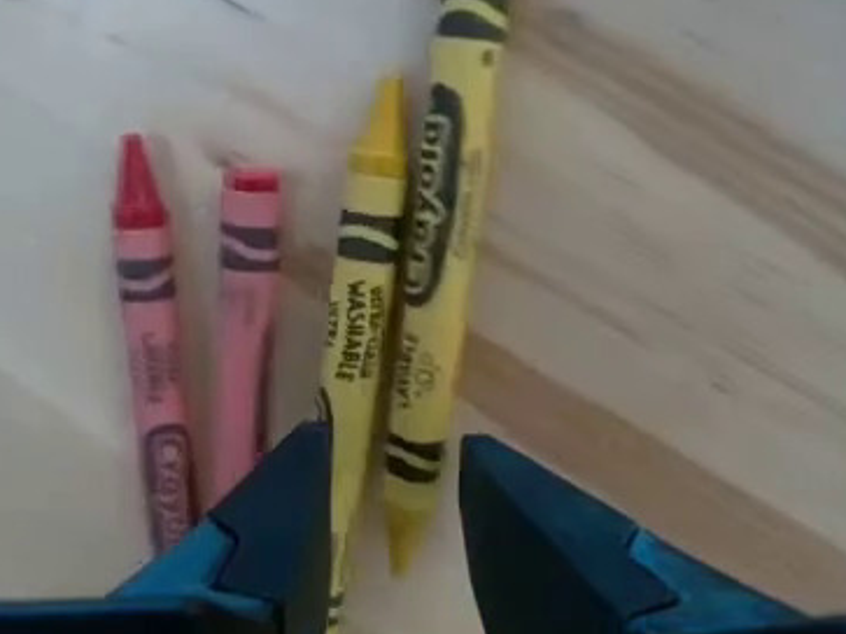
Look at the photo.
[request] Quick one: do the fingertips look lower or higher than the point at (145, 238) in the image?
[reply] Lower.
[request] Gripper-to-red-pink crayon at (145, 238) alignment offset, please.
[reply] Left by 4.0cm; up by 2.9cm.
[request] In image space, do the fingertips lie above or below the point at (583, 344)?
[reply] Below.
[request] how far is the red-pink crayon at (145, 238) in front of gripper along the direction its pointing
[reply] 1.4cm.
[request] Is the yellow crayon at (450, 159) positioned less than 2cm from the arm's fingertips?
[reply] No.
